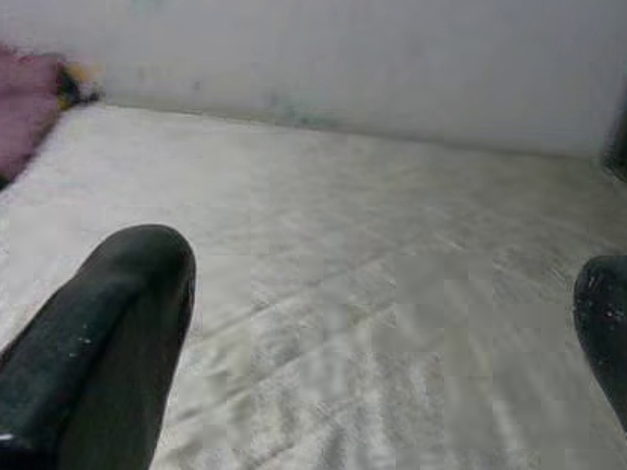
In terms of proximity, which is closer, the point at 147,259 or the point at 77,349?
the point at 77,349

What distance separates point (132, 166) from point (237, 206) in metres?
0.224

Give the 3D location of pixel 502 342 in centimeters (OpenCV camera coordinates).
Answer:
(24.9, 14.2, 80.0)

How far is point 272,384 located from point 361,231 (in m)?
0.390

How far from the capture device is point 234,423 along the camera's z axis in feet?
2.068

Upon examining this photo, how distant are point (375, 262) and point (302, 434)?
14.32 inches

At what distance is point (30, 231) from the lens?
0.899 metres

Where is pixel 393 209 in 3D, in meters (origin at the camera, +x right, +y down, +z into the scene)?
(0.144, -0.046, 1.104)

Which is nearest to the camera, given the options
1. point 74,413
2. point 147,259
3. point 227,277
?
point 74,413

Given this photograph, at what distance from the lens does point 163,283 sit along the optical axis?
0.090 metres

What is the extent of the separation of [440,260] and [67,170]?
0.645 metres

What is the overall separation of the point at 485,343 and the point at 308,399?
262 millimetres

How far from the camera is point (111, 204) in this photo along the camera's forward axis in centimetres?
98.8

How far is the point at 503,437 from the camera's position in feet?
2.141

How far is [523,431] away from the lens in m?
0.665

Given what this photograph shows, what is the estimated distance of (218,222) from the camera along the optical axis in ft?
3.217

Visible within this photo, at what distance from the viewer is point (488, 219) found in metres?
1.117

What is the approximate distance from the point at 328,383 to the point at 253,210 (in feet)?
1.343

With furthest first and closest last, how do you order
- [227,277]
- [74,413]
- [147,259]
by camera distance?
1. [227,277]
2. [147,259]
3. [74,413]

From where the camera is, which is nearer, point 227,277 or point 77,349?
point 77,349

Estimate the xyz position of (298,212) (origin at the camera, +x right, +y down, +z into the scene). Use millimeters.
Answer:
(-25, -38, 1045)

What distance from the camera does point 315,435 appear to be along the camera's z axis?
626 mm

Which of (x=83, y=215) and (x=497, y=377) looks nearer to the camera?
(x=497, y=377)
